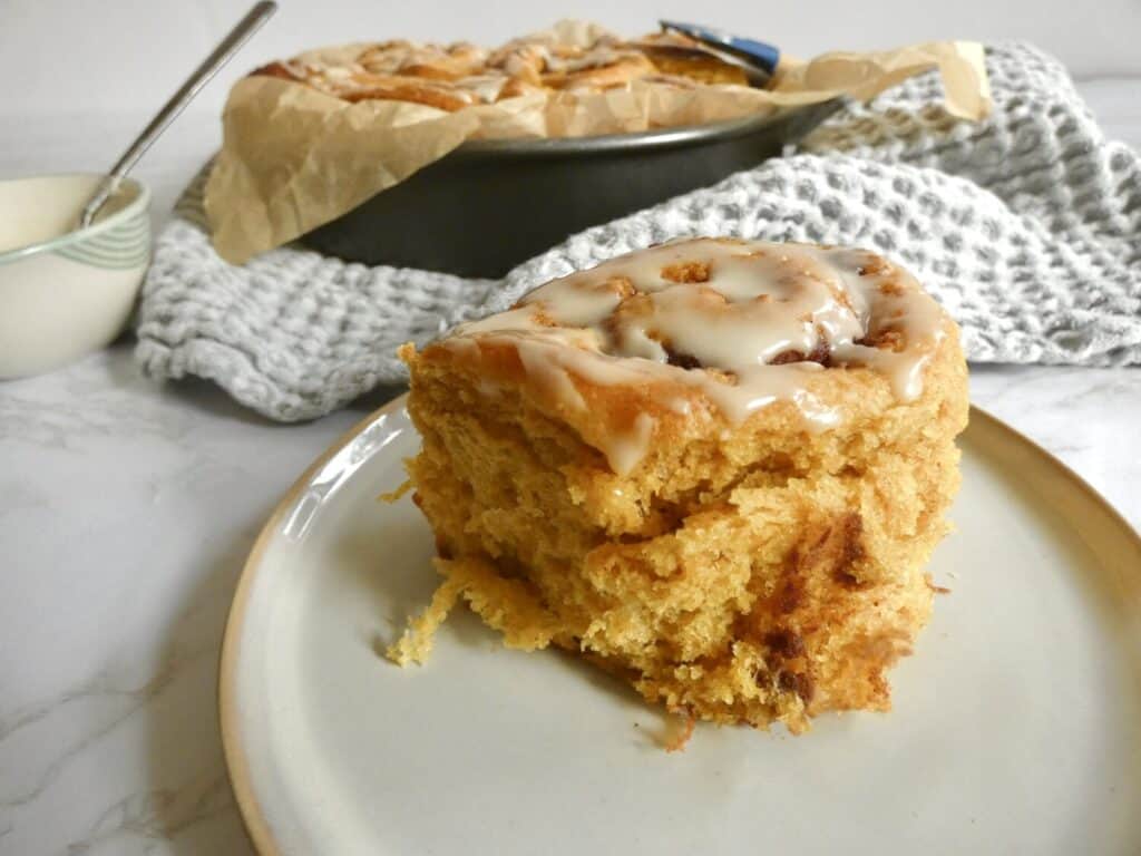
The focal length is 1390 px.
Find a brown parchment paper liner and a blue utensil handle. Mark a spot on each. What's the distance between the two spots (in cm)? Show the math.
Brown parchment paper liner: pixel (393, 142), depth ≈ 53.8 cm
Blue utensil handle: pixel (730, 44), depth ≈ 62.5 cm
Offset across the image ≈ 15.4 cm
Depth offset = 62.5 - 53.8 = 8.7 cm
Straight-line distance = sqrt(offset across the image^2 + depth offset^2) = sqrt(15.4^2 + 8.7^2) = 17.7 cm
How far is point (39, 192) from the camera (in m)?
0.568
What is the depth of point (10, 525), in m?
0.461
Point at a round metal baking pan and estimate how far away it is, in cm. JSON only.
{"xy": [543, 191], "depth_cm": 54.2}
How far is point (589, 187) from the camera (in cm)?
54.3
